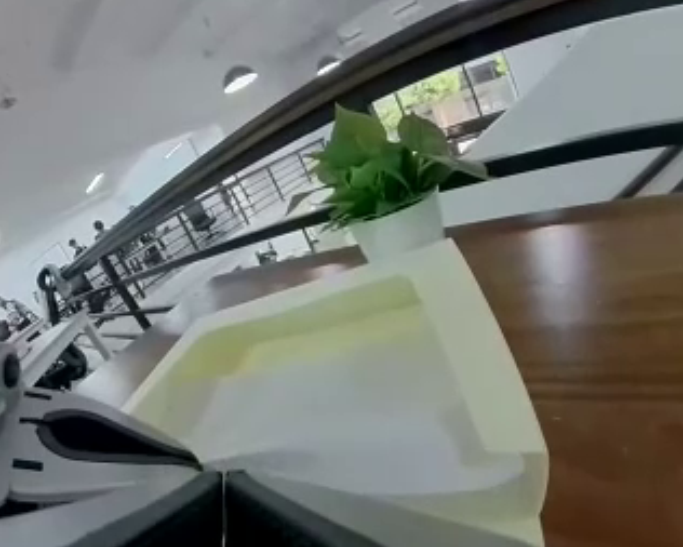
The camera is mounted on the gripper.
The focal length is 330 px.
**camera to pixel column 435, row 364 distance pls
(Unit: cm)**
25.9 centimeters

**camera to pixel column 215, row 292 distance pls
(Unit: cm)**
68.2 centimeters

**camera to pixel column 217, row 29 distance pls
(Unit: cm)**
398.3 centimeters

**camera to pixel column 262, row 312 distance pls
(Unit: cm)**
35.1 centimeters

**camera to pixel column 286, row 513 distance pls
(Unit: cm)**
6.8 centimeters

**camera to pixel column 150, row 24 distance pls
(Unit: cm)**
314.7 centimeters

